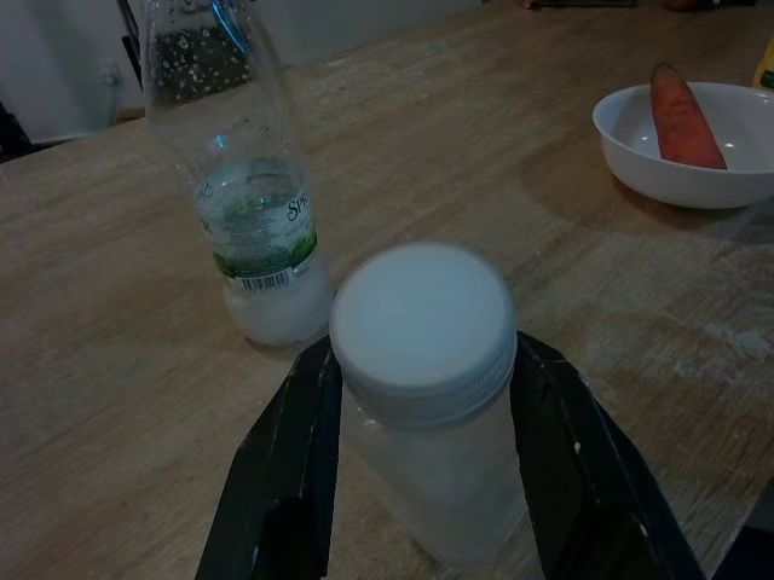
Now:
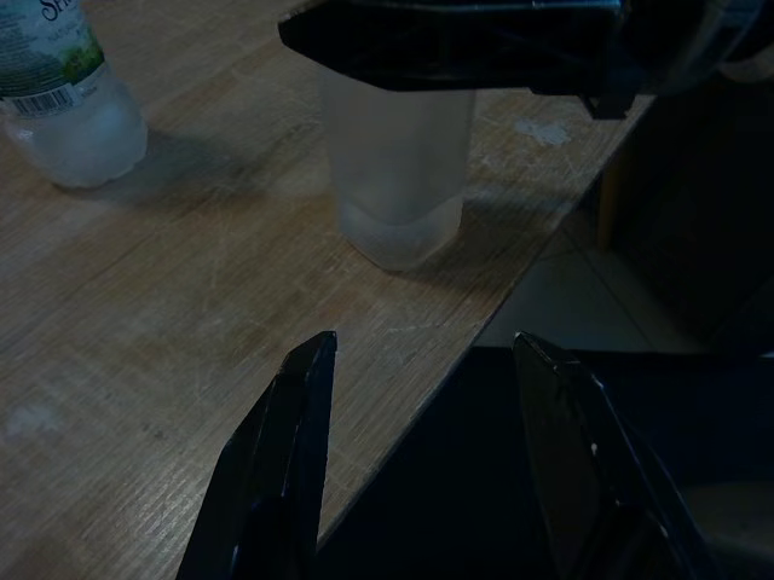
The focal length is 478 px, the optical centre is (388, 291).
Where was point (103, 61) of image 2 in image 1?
[316, 243]
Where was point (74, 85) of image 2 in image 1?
[293, 268]
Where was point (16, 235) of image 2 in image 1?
[212, 389]
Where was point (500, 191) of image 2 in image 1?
[699, 409]
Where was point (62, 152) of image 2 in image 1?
[266, 320]
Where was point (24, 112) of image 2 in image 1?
[248, 289]
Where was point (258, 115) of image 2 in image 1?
hidden
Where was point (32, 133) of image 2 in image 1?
[247, 303]
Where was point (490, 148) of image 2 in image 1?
[681, 353]
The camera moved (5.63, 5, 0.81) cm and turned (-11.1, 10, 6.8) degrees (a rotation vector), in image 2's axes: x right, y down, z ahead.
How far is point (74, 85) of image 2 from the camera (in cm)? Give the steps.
In image 1: (293, 268)
Lens distortion: too large to triangulate
Depth ≈ 23.2 cm
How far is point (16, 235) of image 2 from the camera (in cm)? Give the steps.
In image 1: (212, 389)
Lens distortion: too large to triangulate
Depth ≈ 25.2 cm
